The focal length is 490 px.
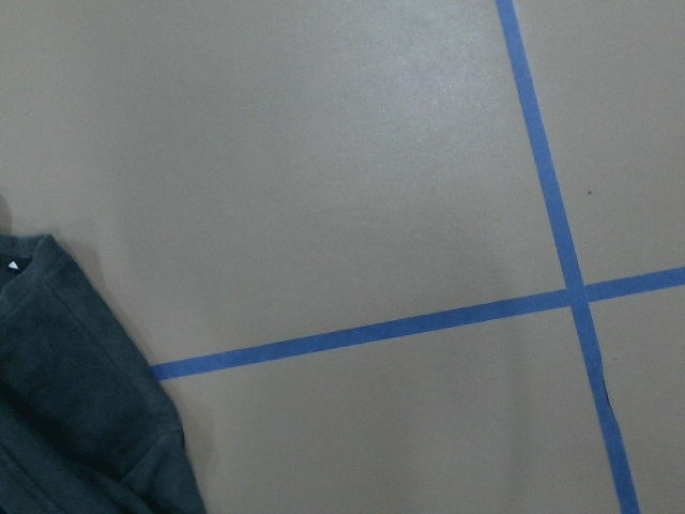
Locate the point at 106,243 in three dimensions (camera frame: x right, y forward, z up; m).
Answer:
(-0.152, 0.316, 0.008)

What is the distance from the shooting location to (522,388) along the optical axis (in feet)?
0.91

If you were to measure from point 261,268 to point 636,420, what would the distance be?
0.23 m

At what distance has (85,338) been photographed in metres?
0.30

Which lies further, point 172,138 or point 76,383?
point 172,138

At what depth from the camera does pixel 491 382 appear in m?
0.28

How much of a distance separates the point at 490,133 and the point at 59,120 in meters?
0.28

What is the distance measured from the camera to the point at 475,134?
30.2cm

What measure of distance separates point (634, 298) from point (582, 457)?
3.66 inches

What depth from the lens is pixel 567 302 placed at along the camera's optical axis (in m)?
0.28

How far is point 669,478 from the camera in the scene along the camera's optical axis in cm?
26.4

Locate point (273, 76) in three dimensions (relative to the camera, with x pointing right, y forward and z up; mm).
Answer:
(-46, 322, 116)

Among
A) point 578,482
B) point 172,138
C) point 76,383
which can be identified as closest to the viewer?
point 578,482

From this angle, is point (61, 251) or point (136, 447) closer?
point (136, 447)

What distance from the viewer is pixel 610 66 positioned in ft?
0.98

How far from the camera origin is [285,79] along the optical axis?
0.32 m

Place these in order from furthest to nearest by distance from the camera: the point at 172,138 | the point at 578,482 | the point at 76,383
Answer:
the point at 172,138 > the point at 76,383 > the point at 578,482

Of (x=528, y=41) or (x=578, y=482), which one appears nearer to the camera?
(x=578, y=482)

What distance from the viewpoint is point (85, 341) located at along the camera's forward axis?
0.987ft

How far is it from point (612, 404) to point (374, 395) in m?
0.13

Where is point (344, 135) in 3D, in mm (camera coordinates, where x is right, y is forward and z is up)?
(0, 311, 75)

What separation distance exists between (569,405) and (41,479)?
307mm

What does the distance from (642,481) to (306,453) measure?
0.18m
